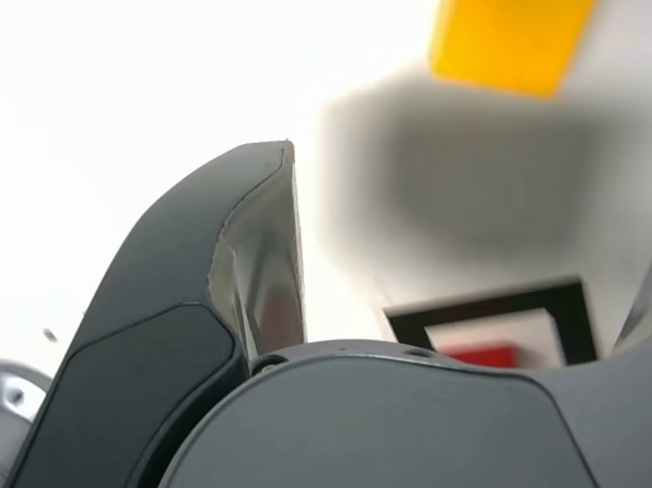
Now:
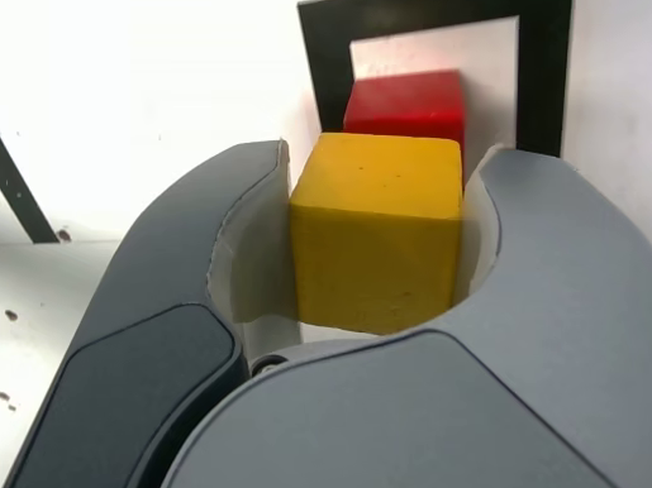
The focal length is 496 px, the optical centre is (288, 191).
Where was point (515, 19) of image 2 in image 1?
[543, 308]
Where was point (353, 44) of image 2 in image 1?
[427, 327]
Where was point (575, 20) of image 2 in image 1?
[588, 310]
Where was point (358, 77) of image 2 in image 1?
[435, 344]
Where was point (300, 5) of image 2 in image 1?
[388, 315]
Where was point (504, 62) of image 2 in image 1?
[542, 334]
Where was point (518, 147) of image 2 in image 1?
hidden
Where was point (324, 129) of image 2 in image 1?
hidden
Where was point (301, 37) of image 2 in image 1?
[389, 326]
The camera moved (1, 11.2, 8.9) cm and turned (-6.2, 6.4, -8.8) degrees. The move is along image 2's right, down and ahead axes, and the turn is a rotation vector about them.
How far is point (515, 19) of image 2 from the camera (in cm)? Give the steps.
In image 1: (543, 308)
Lens distortion: small
Corrected for the turn = (543, 308) rotated by (6.2, -6.4, 8.8) degrees = (457, 279)
Parallax in y = 279 - 19 = 260 px
Pixels from centre = 279 - 191 = 88 px
Depth = (focal length * move down - pixels from centre * move ahead) / parallax = (496 * 11.2 - 88 * 8.9) / 260 = (5555.2 - 783.2) / 260 = 4772 / 260 = 18.4 cm
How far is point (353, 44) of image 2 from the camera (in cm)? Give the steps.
In image 1: (427, 327)
Lens distortion: small
Corrected for the turn = (427, 327) rotated by (6.2, -6.4, 8.8) degrees = (349, 283)
Parallax in y = 283 - 44 = 239 px
Pixels from centre = 283 - 191 = 92 px
Depth = (focal length * move down - pixels from centre * move ahead) / parallax = (496 * 11.2 - 92 * 8.9) / 239 = (5555.2 - 818.8) / 239 = 4736.4 / 239 = 19.8 cm
